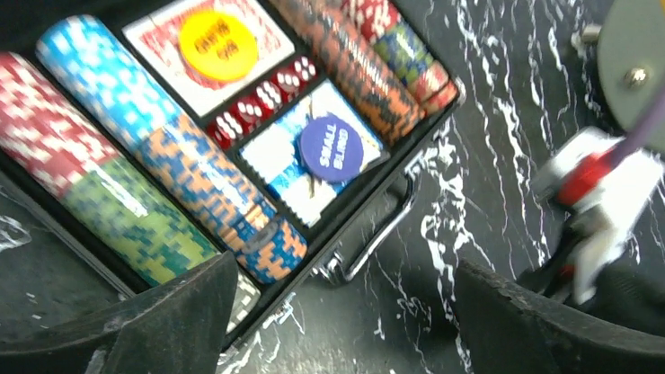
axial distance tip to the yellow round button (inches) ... 6
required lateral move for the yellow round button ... left
